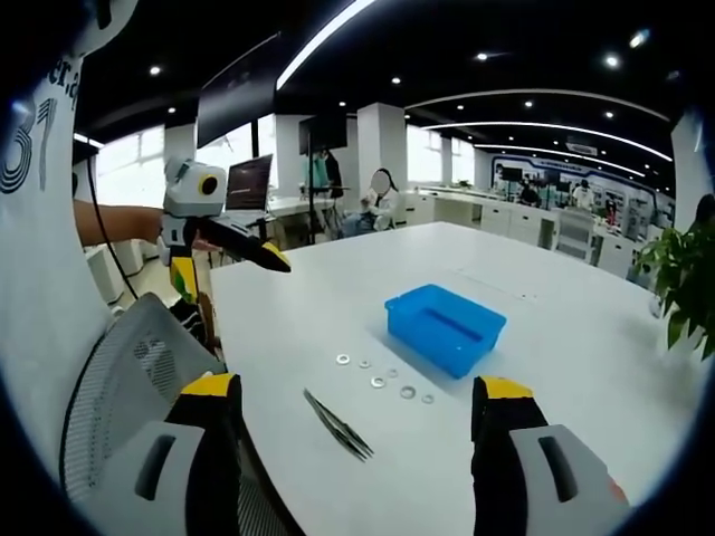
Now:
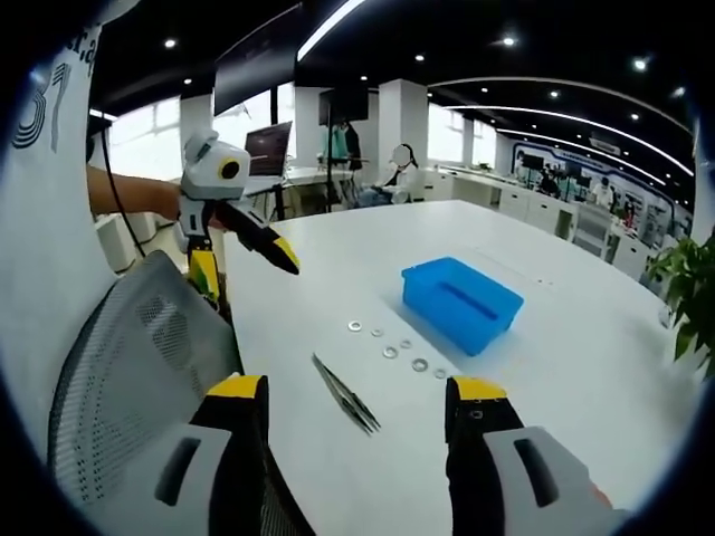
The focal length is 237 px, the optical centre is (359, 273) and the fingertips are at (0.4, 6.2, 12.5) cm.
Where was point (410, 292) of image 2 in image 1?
[394, 322]
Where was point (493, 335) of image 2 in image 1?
[478, 356]
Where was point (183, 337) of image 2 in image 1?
[175, 372]
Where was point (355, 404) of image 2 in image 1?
[347, 434]
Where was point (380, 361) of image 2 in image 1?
[369, 391]
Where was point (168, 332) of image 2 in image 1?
[160, 367]
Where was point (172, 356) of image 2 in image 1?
[166, 390]
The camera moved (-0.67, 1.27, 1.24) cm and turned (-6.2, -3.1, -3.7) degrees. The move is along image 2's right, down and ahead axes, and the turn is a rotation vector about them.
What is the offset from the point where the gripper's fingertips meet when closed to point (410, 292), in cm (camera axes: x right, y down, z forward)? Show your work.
In image 1: (394, 322)
Lens distortion: small
Without the rotation = (394, 322) rotated by (6.2, 3.1, 3.7) degrees = (404, 299)
Shift in y = 299 - 292 = 7 px, too small to triangulate
Depth ≈ 35.7 cm
Right of the camera = (x - centre x) × depth / focal length = (410 - 359) × 35.7 / 237 = 7.7 cm
Down from the camera = (y - centre y) × depth / focal length = (292 - 273) × 35.7 / 237 = 2.9 cm
Offset = (right, down, depth) - fingertips = (7.7, 2.9, 35.7) - (0.4, 6.2, 12.5) = (7.3, -3.3, 23.2) cm
Between the fingers? no
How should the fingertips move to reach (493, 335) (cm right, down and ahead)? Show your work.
In image 1: (478, 356)
Lens distortion: too large to triangulate
Depth ≈ 25.4 cm
Right of the camera ≈ 16.6 cm
Down from the camera ≈ 7.7 cm
Offset = (right, down, depth) - fingertips = (16.6, 7.7, 25.4) - (0.4, 6.2, 12.5) = (16.2, 1.5, 12.9) cm
Between the fingers? no
